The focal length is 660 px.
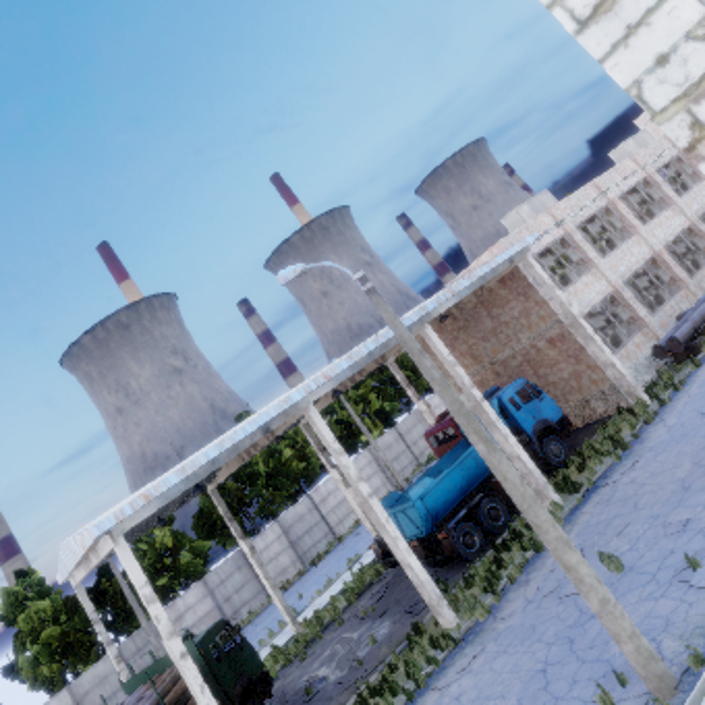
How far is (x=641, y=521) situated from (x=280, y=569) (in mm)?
31500

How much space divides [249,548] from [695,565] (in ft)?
70.3

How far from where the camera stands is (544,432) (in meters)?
30.0

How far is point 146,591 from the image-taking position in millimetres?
18571

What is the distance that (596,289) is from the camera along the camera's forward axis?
3262 cm

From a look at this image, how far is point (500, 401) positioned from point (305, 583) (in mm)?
20899

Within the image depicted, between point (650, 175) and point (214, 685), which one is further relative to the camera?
point (650, 175)

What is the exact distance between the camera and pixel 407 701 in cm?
1958

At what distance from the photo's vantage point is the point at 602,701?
1372 cm

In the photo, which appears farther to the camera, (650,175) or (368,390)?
(368,390)

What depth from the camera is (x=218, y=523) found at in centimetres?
4885

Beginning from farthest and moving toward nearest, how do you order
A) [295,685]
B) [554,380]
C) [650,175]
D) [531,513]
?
[650,175] > [554,380] > [295,685] > [531,513]

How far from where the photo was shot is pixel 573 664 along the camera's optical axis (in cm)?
1589

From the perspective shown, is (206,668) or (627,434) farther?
(627,434)

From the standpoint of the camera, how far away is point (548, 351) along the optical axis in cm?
3238

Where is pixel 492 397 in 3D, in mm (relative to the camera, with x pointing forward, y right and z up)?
(30121, 5896, -1587)

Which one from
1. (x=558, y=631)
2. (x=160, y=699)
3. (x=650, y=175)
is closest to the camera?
(x=558, y=631)

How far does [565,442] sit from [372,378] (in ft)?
96.9

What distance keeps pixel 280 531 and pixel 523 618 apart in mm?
30326

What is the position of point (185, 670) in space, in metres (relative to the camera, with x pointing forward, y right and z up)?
(18.42, -4.36, -7.83)

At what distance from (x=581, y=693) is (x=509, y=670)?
9.61 ft

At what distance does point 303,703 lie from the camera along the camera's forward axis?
24.9 meters

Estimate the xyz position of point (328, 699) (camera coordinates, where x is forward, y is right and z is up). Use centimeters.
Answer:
(2366, -93, -1069)
